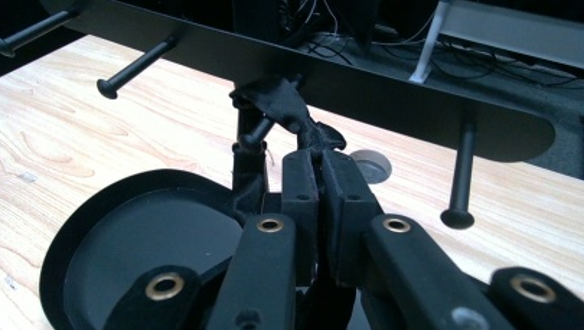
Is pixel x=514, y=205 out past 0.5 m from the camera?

no

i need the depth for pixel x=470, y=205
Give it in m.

Depth: 0.302 m.

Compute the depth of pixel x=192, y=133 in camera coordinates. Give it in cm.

That's 37.7 cm.

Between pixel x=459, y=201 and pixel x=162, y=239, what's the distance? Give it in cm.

Approximately 25.7 cm.

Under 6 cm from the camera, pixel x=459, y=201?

no

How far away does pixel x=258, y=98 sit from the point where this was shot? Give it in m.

Roughly 0.112 m from the viewpoint.

